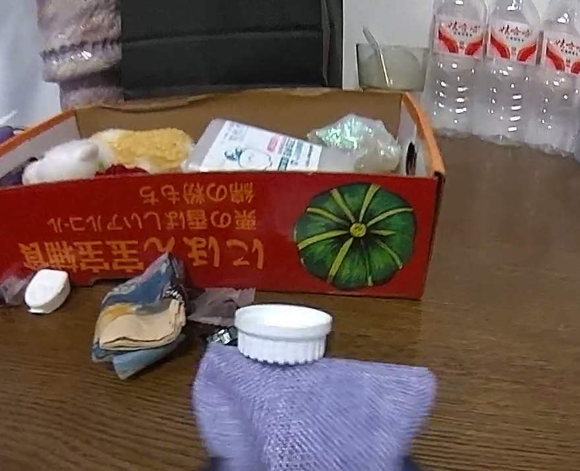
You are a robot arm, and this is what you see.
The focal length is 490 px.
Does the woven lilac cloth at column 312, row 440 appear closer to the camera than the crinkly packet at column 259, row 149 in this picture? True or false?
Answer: true
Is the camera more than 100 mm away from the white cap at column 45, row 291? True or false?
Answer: true
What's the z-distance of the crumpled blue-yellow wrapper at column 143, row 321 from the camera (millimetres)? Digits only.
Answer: 210
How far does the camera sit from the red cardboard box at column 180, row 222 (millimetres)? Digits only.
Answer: 248
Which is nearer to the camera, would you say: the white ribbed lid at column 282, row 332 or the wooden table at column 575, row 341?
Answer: white ribbed lid
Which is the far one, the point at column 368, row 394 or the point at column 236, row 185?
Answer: point at column 236, row 185
